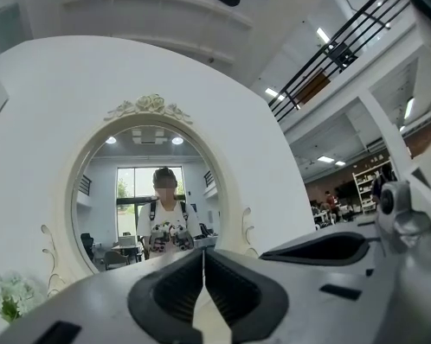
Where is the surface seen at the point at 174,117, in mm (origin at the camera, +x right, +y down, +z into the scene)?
(-142, -197, 430)

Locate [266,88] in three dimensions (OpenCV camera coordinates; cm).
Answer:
(178.4, -290.8, 405.4)

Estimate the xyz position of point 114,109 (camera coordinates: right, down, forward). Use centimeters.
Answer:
(-32.6, -21.7, 33.8)

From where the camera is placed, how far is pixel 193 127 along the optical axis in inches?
17.62

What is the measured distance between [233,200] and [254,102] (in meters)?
0.835

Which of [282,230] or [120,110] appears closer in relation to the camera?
[120,110]

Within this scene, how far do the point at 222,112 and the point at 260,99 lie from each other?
0.624 m

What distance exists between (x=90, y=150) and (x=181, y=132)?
310mm

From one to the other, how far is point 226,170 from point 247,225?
0.191m

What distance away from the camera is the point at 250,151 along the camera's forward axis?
0.590 meters

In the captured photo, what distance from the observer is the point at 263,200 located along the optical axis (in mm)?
503

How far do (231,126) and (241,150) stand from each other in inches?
5.24

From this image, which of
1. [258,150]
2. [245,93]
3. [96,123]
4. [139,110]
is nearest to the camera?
[96,123]

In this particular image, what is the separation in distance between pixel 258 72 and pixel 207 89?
14.168 feet

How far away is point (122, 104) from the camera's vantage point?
1.164 feet

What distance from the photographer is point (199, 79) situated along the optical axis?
27.06 inches

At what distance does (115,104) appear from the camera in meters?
0.347

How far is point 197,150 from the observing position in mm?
467

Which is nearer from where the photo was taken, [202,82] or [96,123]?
[96,123]

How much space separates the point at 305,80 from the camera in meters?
2.468

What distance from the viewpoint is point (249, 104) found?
2.772 feet

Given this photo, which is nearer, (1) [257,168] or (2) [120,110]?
(2) [120,110]

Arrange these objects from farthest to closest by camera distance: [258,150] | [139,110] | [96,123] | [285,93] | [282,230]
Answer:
[285,93], [258,150], [282,230], [139,110], [96,123]
